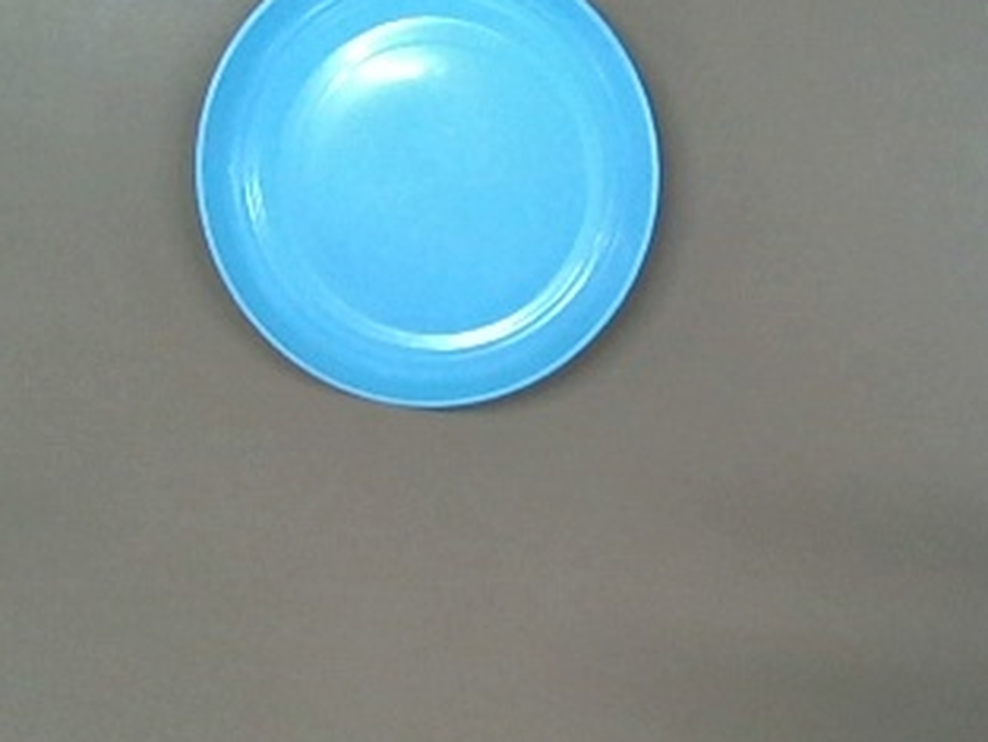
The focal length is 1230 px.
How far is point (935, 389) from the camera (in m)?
0.554
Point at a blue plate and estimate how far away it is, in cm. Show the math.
Pixel: (424, 140)
Endpoints: (197, 172), (658, 172)
Apparent span = 658 - 197 = 461 px
True span ≈ 20.0 cm
Depth = focal length * true span / apparent span = 1230 * 20.0 / 461 = 53.4 cm
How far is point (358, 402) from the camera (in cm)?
56.9
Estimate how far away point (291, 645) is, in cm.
59.7
